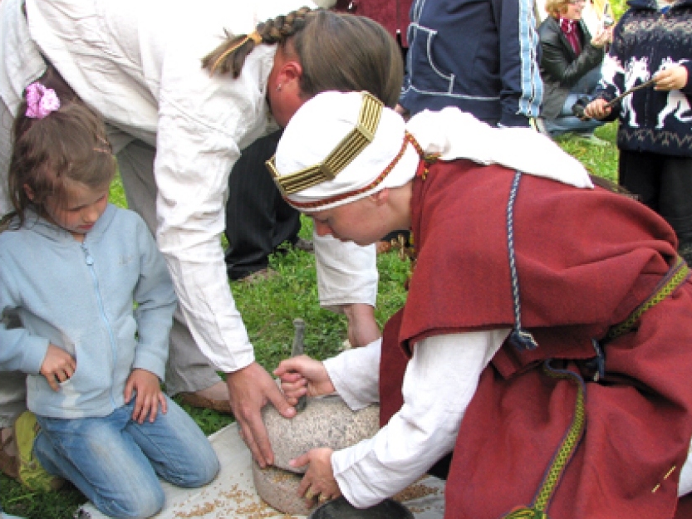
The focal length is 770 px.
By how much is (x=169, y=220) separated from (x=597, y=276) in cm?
121

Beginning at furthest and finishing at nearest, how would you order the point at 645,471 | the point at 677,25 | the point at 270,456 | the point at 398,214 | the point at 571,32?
1. the point at 571,32
2. the point at 677,25
3. the point at 270,456
4. the point at 398,214
5. the point at 645,471

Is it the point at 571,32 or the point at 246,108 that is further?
the point at 571,32

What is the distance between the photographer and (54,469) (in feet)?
8.71

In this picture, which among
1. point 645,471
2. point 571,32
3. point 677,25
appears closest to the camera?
point 645,471

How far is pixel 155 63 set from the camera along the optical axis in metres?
2.26

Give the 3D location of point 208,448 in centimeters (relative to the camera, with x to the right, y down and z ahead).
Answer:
(-49, 67, 272)

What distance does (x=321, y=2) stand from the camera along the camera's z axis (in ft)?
10.6

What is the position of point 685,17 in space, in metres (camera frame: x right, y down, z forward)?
(1.67, -1.19, 3.89)

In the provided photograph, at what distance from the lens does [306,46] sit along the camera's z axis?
2192mm

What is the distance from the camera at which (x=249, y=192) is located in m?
4.38

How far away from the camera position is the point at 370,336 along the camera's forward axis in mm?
2874

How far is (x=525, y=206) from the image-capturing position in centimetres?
176

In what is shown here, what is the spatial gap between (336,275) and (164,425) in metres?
0.82

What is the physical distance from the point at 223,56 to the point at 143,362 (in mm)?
1169

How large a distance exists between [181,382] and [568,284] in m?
1.98

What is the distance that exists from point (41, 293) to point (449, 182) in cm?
141

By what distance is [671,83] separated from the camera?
377 cm

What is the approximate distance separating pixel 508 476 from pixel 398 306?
7.55 ft

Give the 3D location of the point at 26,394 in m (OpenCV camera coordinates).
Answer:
(-1.11, 0.47, 2.66)

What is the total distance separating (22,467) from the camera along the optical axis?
2.68 m

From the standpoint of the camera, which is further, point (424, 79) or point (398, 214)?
point (424, 79)

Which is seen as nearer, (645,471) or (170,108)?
(645,471)
